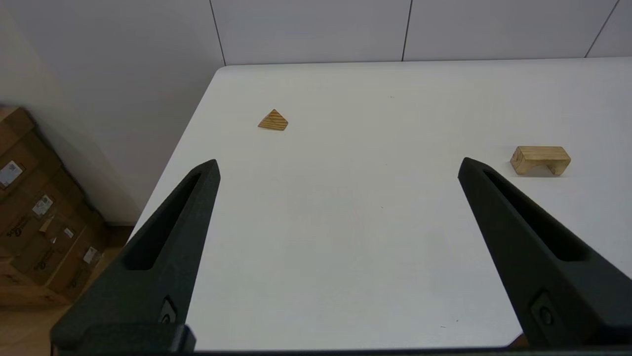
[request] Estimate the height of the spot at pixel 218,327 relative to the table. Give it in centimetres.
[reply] 0.0 cm
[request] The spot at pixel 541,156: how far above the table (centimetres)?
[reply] 3.4 cm
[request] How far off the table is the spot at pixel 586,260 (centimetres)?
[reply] 25.2 cm
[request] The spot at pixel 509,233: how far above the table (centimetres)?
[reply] 24.2 cm
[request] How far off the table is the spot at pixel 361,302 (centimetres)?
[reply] 0.0 cm
